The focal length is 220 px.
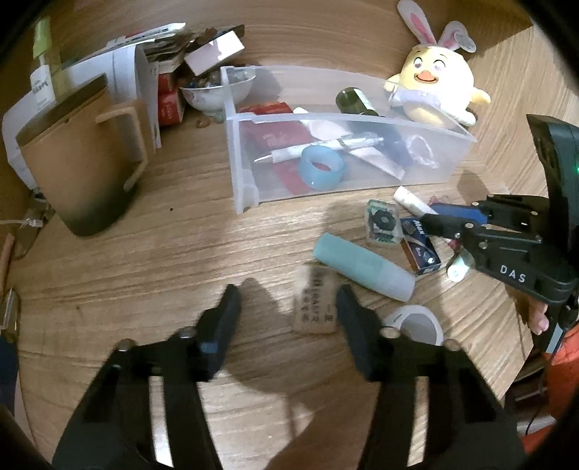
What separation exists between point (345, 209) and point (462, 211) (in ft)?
0.353

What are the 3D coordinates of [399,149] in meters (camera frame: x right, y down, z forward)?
(0.092, -0.070, 0.160)

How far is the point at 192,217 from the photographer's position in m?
0.160

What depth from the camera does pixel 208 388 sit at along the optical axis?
9.2 centimetres

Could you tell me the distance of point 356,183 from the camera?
0.607 ft

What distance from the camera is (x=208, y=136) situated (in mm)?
234

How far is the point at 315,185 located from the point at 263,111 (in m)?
0.110

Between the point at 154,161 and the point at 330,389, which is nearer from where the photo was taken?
the point at 330,389

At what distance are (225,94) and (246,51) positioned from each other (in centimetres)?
23.3

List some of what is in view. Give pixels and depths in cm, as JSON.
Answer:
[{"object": "brown packet", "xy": [314, 304], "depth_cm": 12.0}]

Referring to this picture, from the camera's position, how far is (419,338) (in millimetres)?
107

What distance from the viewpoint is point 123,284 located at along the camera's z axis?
0.393 feet

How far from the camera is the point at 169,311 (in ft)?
0.378

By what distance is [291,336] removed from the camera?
0.115 metres

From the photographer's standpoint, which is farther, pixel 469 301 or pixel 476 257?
pixel 469 301

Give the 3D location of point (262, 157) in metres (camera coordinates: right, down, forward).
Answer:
(-0.017, -0.047, 0.132)

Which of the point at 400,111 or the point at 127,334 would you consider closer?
the point at 127,334

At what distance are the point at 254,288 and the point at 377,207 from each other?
0.362ft
